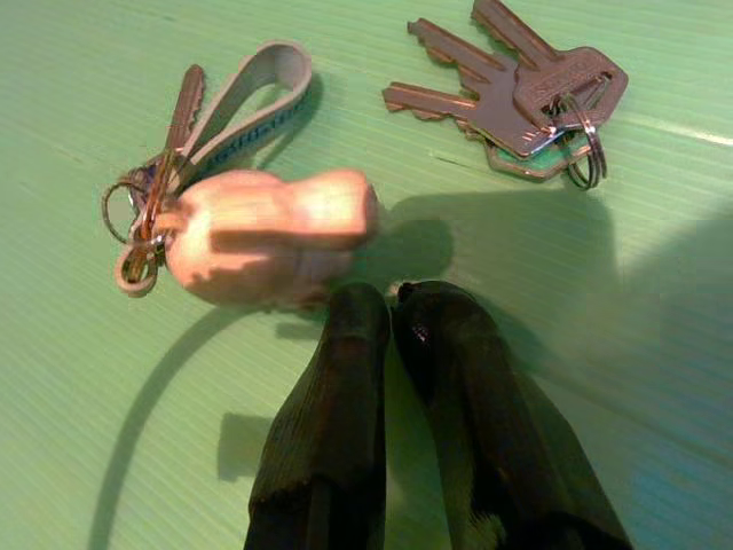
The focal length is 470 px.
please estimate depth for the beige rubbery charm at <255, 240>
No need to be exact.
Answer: 9 centimetres.
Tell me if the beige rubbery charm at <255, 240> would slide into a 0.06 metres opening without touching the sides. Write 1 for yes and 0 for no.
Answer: 1
